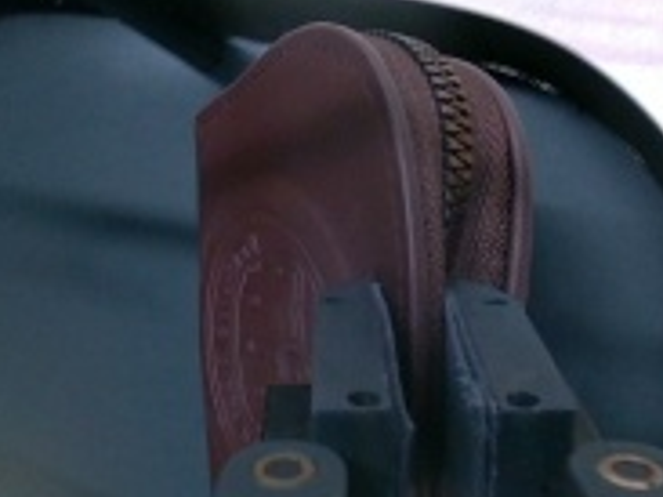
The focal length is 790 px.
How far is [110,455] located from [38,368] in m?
0.035

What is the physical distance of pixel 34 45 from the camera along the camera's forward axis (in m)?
0.245

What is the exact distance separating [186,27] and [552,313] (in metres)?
0.115

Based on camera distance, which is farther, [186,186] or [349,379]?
[186,186]

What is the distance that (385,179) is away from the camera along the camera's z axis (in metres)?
0.112

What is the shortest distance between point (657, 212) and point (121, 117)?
0.476 feet

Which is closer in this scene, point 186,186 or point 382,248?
point 382,248

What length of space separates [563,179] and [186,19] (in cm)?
10.1

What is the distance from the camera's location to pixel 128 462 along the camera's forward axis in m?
0.207

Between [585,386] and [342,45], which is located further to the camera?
[585,386]

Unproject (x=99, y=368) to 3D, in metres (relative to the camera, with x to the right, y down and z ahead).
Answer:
(-0.064, 0.033, 0.215)

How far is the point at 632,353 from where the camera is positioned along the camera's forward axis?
0.544 ft

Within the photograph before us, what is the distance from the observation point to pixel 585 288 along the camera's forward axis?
0.559ft

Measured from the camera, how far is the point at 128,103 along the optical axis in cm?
22.7

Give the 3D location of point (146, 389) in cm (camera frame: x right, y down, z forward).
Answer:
(-4.9, 3.8, 20.8)

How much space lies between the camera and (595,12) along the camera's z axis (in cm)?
18.5

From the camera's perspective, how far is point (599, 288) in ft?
0.556
